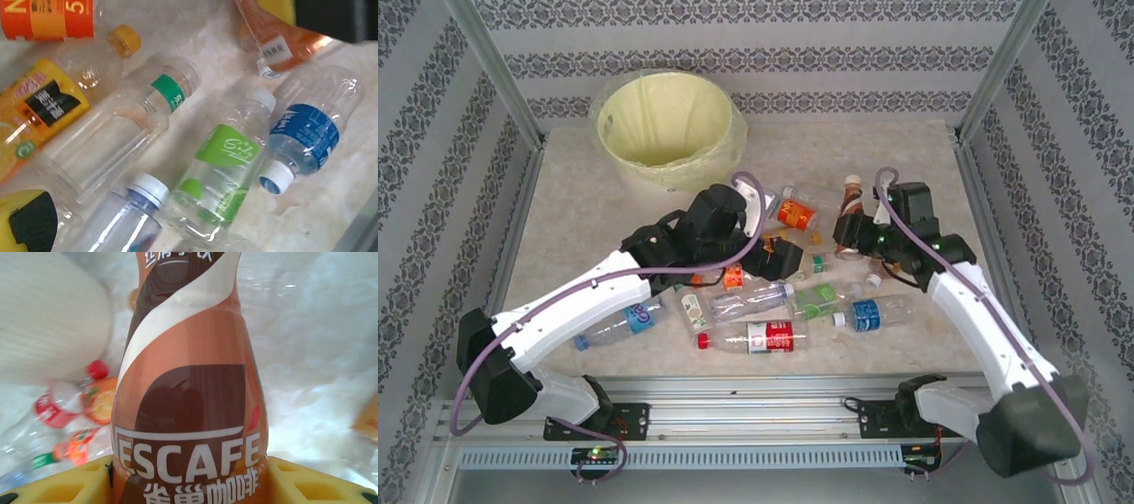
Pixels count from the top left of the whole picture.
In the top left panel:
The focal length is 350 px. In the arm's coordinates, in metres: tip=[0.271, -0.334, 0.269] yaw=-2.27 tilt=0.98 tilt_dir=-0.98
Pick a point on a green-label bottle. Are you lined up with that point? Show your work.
Green-label bottle: pixel (219, 167)
Where the gripper would land, going straight down: (125, 242)
Error right in the image: about 0.070 m
Error up in the image: about 0.060 m
Image right, in the arm's axes = (cos(yaw), sin(yaw)) = (cos(-2.27), sin(-2.27)) = (-0.644, -0.765)
Image up, in the arm's axes = (-sin(yaw), cos(yaw)) = (0.765, -0.644)
Move = error right * image right + error up * image up = 0.070 * (-0.644, -0.765) + 0.060 * (0.765, -0.644) = (0.001, -0.092) m
Target = tip + move = (0.271, -0.334) + (0.001, -0.092) = (0.272, -0.426) m
Length of the move = sqrt(0.001^2 + (-0.092)^2) = 0.092 m
Lined up (within 0.02 m)? 0.092 >= 0.02, so no
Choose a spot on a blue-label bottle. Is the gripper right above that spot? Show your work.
Blue-label bottle: pixel (308, 133)
Where the gripper would land, going straight down: (125, 242)
Error right in the image: about 0.158 m
Error up in the image: about 0.101 m
Image right, in the arm's axes = (cos(yaw), sin(yaw)) = (cos(-2.27), sin(-2.27)) = (-0.644, -0.765)
Image up, in the arm's axes = (-sin(yaw), cos(yaw)) = (0.765, -0.644)
Move = error right * image right + error up * image up = 0.158 * (-0.644, -0.765) + 0.101 * (0.765, -0.644) = (-0.024, -0.186) m
Target = tip + move = (0.271, -0.334) + (-0.024, -0.186) = (0.247, -0.520) m
Length of the move = sqrt((-0.024)^2 + (-0.186)^2) = 0.188 m
Lined up (within 0.02 m)? 0.188 >= 0.02, so no
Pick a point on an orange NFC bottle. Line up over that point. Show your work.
Orange NFC bottle: pixel (45, 9)
Where the gripper would land, going straight down: (125, 242)
Error right in the image: about -0.094 m
Error up in the image: about 0.182 m
Image right, in the arm's axes = (cos(yaw), sin(yaw)) = (cos(-2.27), sin(-2.27)) = (-0.644, -0.765)
Image up, in the arm's axes = (-sin(yaw), cos(yaw)) = (0.765, -0.644)
Move = error right * image right + error up * image up = -0.094 * (-0.644, -0.765) + 0.182 * (0.765, -0.644) = (0.200, -0.045) m
Target = tip + move = (0.271, -0.334) + (0.200, -0.045) = (0.471, -0.379) m
Length of the move = sqrt(0.200^2 + (-0.045)^2) = 0.205 m
Already lined up (within 0.02 m)? 0.205 >= 0.02, so no
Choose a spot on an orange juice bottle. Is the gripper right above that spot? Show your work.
Orange juice bottle: pixel (18, 123)
Where the gripper would land, going straight down: (125, 242)
Error right in the image: about -0.091 m
Error up in the image: about 0.079 m
Image right, in the arm's axes = (cos(yaw), sin(yaw)) = (cos(-2.27), sin(-2.27)) = (-0.644, -0.765)
Image up, in the arm's axes = (-sin(yaw), cos(yaw)) = (0.765, -0.644)
Move = error right * image right + error up * image up = -0.091 * (-0.644, -0.765) + 0.079 * (0.765, -0.644) = (0.119, 0.019) m
Target = tip + move = (0.271, -0.334) + (0.119, 0.019) = (0.390, -0.315) m
Length of the move = sqrt(0.119^2 + 0.019^2) = 0.121 m
Lined up (within 0.02 m)? 0.121 >= 0.02, so no
